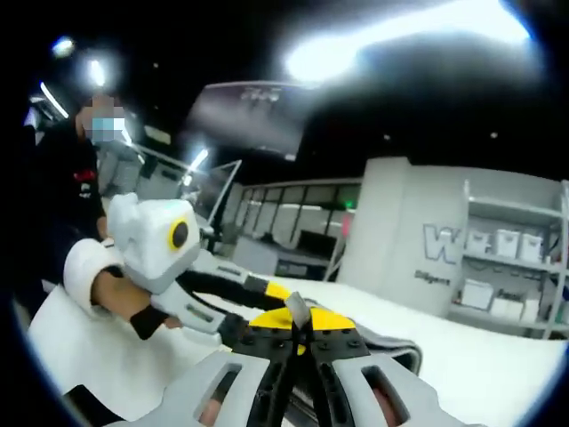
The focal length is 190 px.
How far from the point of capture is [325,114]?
253.6cm

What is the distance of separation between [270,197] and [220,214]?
5224 millimetres

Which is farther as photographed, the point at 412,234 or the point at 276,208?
the point at 276,208

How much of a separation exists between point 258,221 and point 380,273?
440.5cm

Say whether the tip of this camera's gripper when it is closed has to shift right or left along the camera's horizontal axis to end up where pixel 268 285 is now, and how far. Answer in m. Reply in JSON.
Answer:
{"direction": "left", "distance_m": 0.038}

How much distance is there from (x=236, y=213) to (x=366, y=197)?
15.792 ft

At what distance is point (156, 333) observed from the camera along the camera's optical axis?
0.565 ft

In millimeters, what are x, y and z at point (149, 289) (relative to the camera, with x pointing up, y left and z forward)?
(-53, 114, 106)

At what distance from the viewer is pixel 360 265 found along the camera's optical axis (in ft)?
8.374

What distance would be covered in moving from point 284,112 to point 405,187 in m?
2.549

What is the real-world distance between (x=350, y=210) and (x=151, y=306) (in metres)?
3.886

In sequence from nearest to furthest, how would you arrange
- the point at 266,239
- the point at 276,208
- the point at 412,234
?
1. the point at 412,234
2. the point at 266,239
3. the point at 276,208

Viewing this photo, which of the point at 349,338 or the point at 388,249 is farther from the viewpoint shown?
the point at 388,249

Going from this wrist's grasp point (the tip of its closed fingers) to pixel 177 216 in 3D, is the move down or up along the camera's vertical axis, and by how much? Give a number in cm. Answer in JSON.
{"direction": "up", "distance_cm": 5.9}

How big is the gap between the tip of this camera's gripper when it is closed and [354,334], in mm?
58

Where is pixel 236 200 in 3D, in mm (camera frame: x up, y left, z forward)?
(735, 2111, 6394)

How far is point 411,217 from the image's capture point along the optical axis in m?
2.388

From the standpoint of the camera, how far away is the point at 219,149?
0.655 metres

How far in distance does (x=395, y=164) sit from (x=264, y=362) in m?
3.112

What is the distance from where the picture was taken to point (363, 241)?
2627mm

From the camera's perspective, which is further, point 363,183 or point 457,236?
point 363,183

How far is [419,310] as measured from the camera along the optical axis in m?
1.918

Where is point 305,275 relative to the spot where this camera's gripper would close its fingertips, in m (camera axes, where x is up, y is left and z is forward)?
(-0.720, -0.111, 2.519)

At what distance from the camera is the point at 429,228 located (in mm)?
2150

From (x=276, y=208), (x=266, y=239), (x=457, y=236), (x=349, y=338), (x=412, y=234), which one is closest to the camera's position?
(x=349, y=338)

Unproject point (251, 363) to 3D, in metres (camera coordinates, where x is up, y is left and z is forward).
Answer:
(-0.049, 0.016, 0.051)

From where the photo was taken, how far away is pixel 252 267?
94.44 inches
